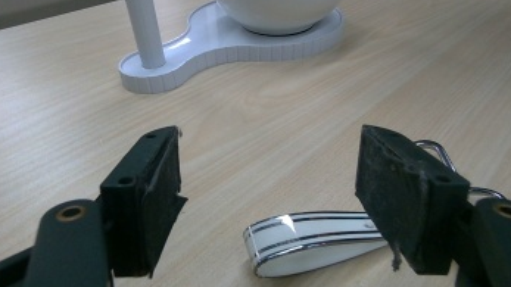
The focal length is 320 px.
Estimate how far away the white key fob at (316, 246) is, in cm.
12.6
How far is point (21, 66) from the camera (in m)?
0.303
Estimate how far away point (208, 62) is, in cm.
28.1
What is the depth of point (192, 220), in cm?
15.4
